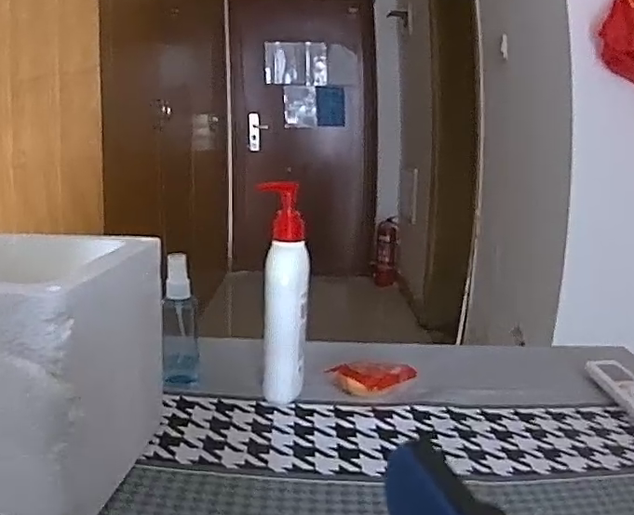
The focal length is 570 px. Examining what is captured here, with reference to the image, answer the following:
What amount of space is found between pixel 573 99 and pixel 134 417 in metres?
1.366

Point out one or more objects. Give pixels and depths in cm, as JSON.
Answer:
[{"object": "small orange packet", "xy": [370, 376], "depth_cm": 53.3}, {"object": "white pump bottle", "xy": [285, 316], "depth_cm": 49.7}, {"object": "small blue spray bottle", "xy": [180, 325], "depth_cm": 52.8}]

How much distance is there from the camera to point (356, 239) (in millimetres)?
4076

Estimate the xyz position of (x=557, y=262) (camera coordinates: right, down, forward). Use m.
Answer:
(0.671, 0.008, 1.477)

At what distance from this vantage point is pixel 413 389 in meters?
0.560

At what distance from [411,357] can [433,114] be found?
250.4 centimetres

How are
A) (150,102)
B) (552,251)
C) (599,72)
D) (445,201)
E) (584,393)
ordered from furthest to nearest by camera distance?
(445,201), (150,102), (552,251), (599,72), (584,393)

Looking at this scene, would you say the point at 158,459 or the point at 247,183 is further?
the point at 247,183

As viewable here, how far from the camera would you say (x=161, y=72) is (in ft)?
6.785

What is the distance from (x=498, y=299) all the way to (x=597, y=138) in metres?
0.746

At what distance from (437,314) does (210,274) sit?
4.338ft

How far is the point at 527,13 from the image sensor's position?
1581mm

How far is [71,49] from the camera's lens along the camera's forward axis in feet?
4.586

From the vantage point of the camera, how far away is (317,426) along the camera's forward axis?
1.561 feet

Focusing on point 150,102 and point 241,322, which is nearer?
point 150,102

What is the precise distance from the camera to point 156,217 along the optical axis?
207.3 centimetres

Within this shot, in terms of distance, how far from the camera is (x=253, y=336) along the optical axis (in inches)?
111.69

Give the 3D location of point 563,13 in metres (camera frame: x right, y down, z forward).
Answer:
(0.702, -0.632, 1.332)
